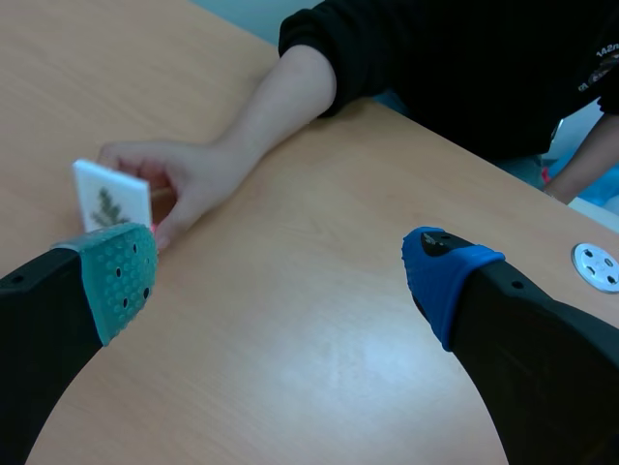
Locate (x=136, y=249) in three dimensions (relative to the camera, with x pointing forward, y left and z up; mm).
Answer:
(113, 53, -6)

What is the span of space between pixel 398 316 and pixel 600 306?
287mm

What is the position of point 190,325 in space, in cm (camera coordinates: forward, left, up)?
(33.1, 11.0, -8.2)

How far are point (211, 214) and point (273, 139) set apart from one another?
11.1cm

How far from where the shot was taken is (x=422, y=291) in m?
0.112

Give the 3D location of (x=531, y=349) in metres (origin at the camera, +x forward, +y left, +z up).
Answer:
(0.074, -0.043, -0.023)

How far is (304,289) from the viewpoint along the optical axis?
38.0 centimetres

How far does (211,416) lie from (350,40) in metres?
0.438

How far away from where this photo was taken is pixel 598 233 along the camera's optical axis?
1.833 ft

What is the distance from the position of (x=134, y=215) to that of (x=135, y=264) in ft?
0.672

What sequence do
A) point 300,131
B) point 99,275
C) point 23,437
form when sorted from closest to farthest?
point 23,437 → point 99,275 → point 300,131

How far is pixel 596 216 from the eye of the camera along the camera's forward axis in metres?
1.549

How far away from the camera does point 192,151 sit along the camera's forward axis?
1.161ft

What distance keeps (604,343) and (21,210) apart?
17.08 inches

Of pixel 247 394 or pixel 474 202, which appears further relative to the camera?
pixel 474 202

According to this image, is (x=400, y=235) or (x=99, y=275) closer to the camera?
(x=99, y=275)

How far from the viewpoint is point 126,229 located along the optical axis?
0.361 ft

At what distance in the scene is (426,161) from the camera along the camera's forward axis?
0.546m

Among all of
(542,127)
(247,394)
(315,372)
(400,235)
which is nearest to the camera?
(247,394)

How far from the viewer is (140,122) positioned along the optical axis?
448mm

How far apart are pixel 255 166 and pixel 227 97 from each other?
128mm

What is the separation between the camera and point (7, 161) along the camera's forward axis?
374mm
